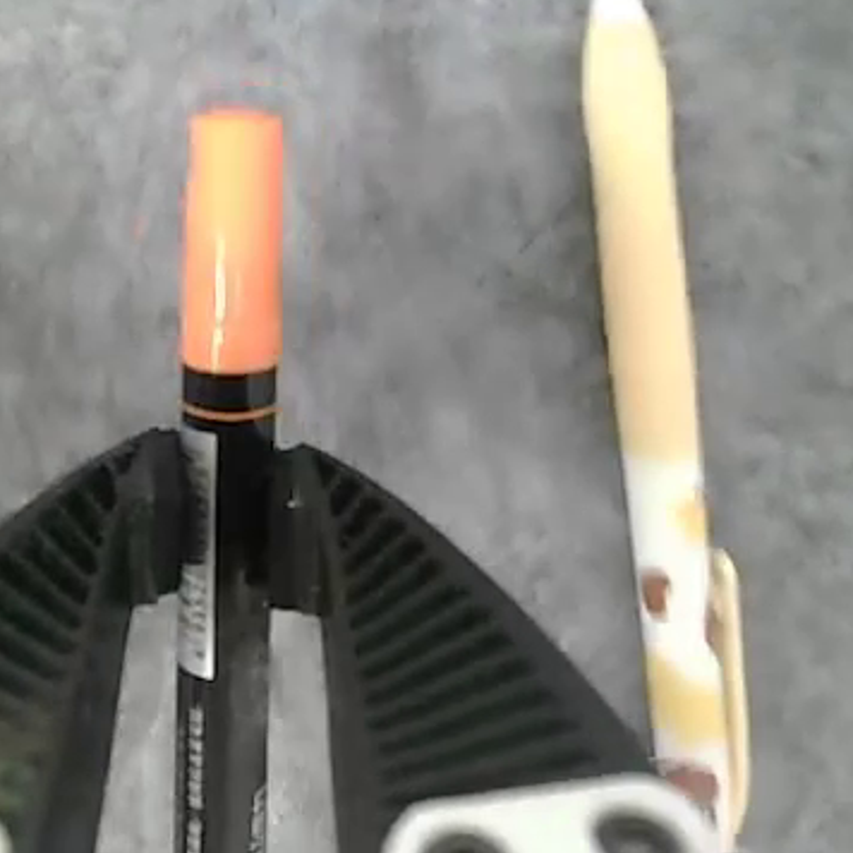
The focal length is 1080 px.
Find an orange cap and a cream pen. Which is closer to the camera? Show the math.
Orange cap: at (233, 238), depth ≈ 11.5 cm
Cream pen: at (650, 346), depth ≈ 15.0 cm
Depths: 11.5 < 15.0
Closer: orange cap
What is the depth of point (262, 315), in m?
0.12
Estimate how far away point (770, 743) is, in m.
0.17
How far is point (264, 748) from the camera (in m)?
0.13
